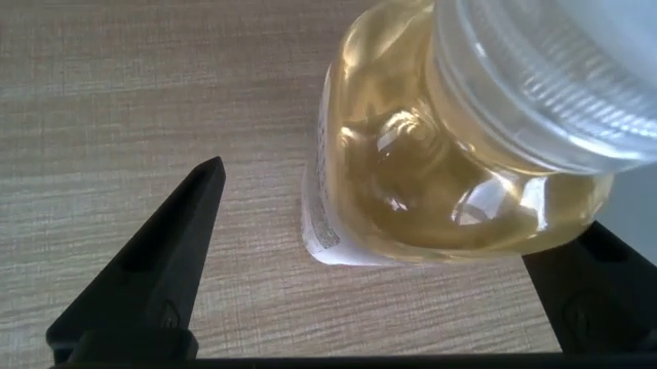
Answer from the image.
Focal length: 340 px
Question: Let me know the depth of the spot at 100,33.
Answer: roughly 0.204 m

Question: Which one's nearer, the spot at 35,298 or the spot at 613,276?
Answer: the spot at 613,276

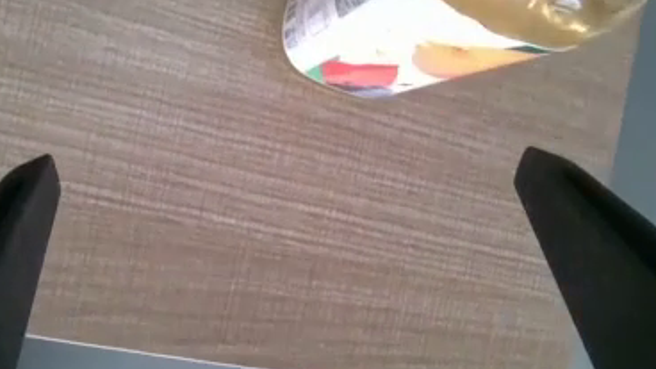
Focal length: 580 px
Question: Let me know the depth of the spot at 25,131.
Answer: roughly 0.214 m

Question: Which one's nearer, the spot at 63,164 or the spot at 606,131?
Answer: the spot at 63,164

